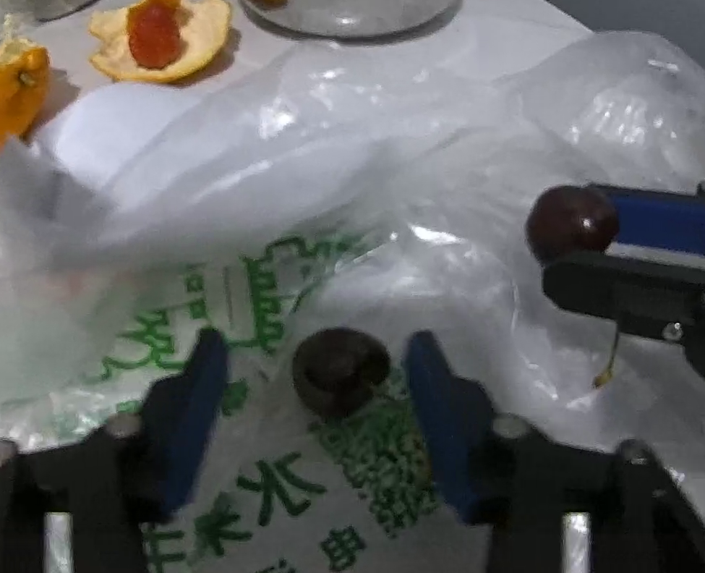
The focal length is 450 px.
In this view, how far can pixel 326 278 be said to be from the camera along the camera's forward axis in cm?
15.2

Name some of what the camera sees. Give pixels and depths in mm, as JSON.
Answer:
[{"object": "printed plastic bag", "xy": [244, 523], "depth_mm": 116}, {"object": "strawberry", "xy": [162, 35], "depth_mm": 202}, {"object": "dark cherry", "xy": [338, 376], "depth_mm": 117}]

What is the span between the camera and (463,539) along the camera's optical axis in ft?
0.379

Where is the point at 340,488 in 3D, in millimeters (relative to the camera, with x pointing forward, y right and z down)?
(124, -2, 61)

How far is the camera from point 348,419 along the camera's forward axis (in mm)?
133

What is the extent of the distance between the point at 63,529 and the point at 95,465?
2.98 inches

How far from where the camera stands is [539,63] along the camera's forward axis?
22.3cm

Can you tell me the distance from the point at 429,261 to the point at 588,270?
0.204 ft

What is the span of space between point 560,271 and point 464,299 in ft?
0.152

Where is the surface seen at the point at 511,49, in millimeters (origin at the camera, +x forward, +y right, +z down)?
(245, 107, -149)

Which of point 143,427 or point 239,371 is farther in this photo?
point 239,371

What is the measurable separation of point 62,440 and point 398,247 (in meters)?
0.135

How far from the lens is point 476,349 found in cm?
14.2

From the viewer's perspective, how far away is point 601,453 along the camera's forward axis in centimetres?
7.0

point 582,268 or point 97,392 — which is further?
point 97,392

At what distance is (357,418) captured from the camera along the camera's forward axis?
0.134m

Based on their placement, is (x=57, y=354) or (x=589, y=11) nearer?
(x=57, y=354)

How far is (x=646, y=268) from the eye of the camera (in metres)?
0.092
